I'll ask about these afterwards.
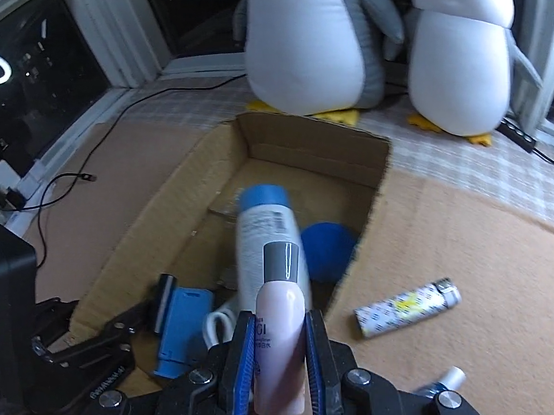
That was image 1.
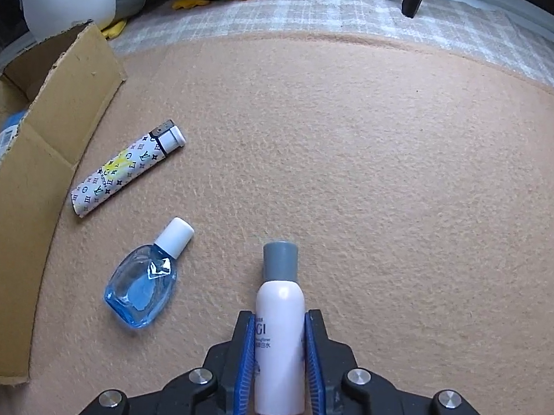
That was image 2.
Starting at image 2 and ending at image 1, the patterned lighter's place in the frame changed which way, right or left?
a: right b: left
a
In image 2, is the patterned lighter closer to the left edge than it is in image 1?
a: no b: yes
b
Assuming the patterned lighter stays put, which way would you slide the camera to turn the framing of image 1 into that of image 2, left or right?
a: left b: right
b
